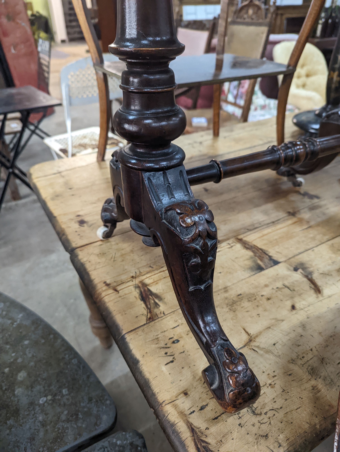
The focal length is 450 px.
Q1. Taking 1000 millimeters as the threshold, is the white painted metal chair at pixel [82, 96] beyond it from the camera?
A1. yes

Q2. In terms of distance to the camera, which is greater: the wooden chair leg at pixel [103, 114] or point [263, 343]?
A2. wooden chair leg at pixel [103, 114]

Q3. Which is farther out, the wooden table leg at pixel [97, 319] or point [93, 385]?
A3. wooden table leg at pixel [97, 319]

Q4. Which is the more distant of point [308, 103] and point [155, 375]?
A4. point [308, 103]

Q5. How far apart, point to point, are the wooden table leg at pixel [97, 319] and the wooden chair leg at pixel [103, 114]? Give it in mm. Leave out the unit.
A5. 535

